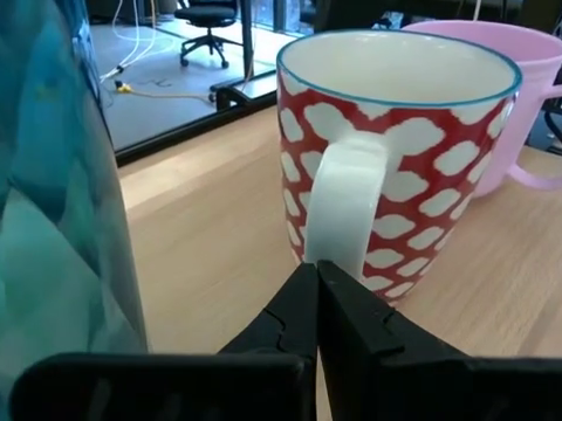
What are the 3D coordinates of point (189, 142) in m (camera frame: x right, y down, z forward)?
(-0.149, -0.111, 0.612)

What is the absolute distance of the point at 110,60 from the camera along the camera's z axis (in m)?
3.72

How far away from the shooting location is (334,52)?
15.7cm

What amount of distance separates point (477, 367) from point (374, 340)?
1.12 inches

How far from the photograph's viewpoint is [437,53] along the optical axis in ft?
0.50

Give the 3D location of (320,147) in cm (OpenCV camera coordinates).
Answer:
(1.2, -2.0, 12.1)

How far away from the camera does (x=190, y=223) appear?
0.22 metres

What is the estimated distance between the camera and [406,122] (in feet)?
0.35

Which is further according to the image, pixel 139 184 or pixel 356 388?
pixel 139 184

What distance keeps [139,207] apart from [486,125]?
17.23 inches

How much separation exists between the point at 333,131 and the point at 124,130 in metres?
2.81

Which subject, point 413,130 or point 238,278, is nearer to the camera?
point 413,130

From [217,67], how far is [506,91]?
3.82m

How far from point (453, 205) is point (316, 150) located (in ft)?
0.17

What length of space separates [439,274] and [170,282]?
0.455 feet

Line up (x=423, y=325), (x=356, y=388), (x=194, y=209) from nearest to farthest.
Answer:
(x=356, y=388), (x=423, y=325), (x=194, y=209)

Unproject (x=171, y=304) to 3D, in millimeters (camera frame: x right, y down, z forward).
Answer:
(-52, 44, 176)

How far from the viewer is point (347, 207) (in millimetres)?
103

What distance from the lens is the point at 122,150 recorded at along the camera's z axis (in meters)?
0.55

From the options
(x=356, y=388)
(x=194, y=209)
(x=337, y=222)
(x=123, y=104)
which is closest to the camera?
(x=356, y=388)

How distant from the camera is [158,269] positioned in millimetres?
192

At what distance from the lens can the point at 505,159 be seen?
225 millimetres

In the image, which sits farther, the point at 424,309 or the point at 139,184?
the point at 139,184
